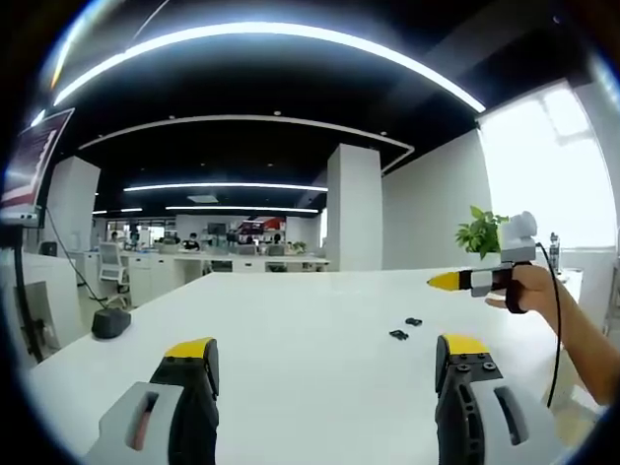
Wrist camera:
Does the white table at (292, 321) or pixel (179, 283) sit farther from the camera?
Pixel (179, 283) is deeper.

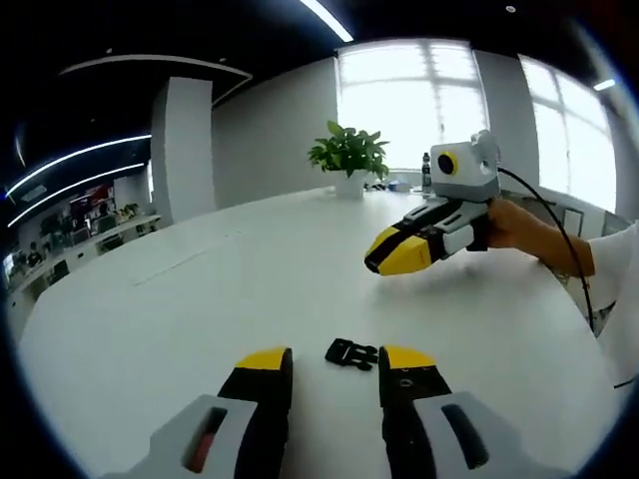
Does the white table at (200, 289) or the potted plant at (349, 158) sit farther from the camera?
The potted plant is deeper.

